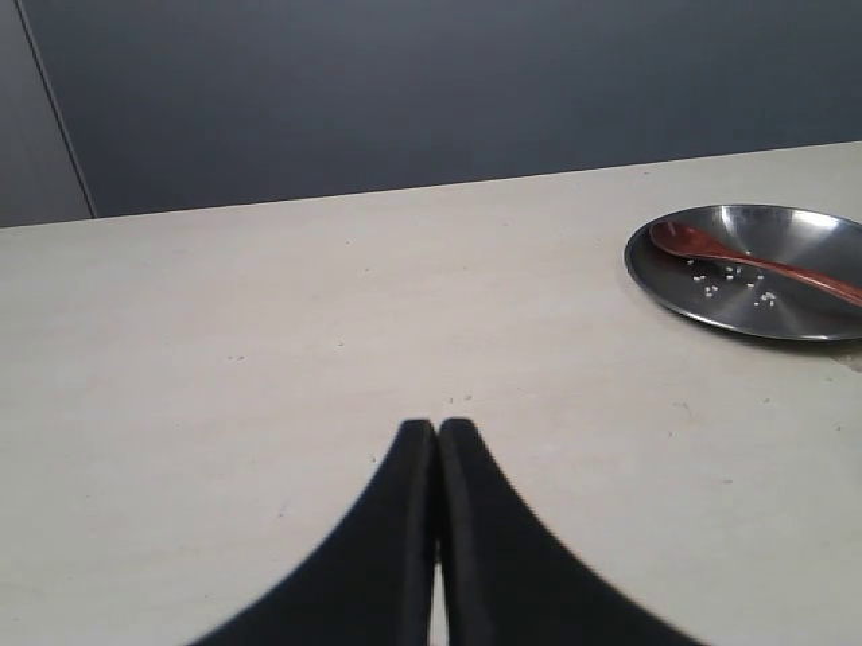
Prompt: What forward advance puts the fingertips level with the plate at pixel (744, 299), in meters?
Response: 0.349 m

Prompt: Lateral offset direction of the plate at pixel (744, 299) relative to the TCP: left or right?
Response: right

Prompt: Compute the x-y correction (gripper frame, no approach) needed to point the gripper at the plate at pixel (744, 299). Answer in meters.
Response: 0.226 m right, then 0.102 m down

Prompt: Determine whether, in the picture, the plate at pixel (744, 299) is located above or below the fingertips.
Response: above

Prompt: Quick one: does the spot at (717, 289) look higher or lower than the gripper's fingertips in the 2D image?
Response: higher

